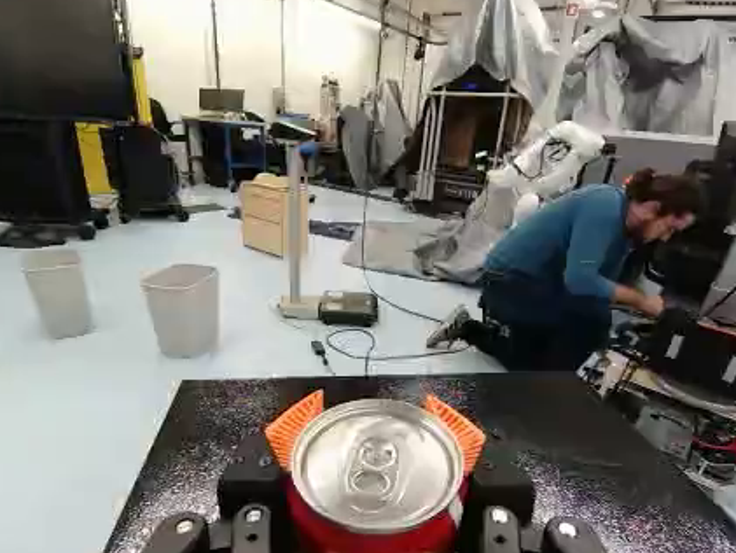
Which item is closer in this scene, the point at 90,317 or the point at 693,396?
the point at 693,396

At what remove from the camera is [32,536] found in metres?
1.06

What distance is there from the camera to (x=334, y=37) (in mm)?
7784

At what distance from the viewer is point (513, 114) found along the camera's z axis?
184.29 inches

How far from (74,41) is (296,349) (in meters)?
2.71

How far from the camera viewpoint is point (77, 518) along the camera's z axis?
3.670 feet

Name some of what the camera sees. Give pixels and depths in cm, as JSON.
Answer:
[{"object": "fridge", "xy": [611, 490], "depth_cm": 32.4}]

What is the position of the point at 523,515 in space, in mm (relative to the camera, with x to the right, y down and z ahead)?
(52, 80, 128)

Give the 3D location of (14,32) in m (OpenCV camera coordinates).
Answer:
(-2.368, -1.617, 3.037)

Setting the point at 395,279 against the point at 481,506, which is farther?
the point at 395,279

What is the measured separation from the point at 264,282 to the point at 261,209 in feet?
2.54

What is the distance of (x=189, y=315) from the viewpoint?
6.425ft

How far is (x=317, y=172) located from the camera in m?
7.65

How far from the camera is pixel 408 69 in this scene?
8.31m

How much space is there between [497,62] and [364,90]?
4421mm

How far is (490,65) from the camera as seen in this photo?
4654mm

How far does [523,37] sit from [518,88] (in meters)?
0.67
